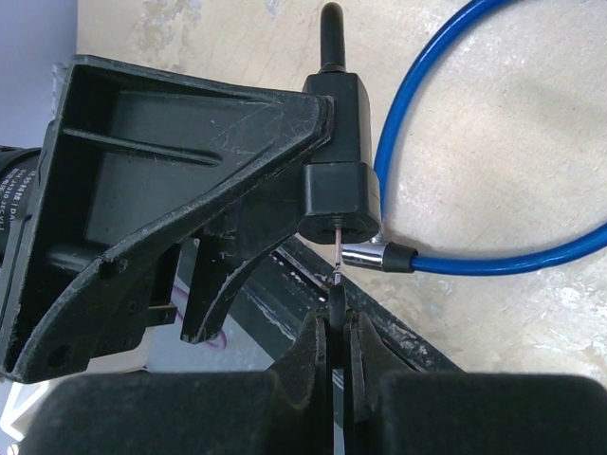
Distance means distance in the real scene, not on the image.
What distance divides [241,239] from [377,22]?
0.21 meters

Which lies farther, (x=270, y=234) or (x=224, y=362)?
(x=224, y=362)

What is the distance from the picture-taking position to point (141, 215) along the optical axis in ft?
0.45

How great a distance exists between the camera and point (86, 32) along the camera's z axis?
583mm

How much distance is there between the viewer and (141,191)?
0.452 feet

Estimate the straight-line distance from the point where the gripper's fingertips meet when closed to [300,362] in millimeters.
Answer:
50

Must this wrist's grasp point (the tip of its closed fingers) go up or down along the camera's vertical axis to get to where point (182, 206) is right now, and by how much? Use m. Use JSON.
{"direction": "up", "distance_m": 0.044}

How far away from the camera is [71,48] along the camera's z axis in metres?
0.64

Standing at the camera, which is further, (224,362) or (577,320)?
(224,362)

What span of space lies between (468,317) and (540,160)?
0.419 feet

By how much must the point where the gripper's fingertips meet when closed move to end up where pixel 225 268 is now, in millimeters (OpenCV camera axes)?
(-49, -18, 55)

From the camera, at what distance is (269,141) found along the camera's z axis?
0.12 metres

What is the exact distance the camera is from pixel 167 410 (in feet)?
0.11

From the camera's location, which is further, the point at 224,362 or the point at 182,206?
the point at 224,362

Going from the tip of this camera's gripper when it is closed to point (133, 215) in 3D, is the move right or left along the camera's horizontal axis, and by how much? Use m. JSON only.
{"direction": "left", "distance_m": 0.067}

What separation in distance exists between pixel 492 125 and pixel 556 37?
61 mm

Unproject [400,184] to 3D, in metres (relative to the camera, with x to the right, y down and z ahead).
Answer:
(0.077, -0.034, 0.319)

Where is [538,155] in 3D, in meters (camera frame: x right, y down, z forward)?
(0.150, -0.046, 0.249)

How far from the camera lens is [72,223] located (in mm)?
140

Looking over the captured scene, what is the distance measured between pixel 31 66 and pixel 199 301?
595 mm

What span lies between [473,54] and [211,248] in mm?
208

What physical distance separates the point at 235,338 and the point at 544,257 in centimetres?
35.9

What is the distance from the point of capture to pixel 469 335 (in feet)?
1.01

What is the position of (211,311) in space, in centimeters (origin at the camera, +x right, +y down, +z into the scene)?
(-4.4, 4.0, 20.3)

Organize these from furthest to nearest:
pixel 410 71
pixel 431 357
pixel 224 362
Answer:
pixel 224 362 > pixel 431 357 > pixel 410 71

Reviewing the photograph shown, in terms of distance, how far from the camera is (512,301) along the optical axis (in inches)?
11.02

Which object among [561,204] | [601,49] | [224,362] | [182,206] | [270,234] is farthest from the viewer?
[224,362]
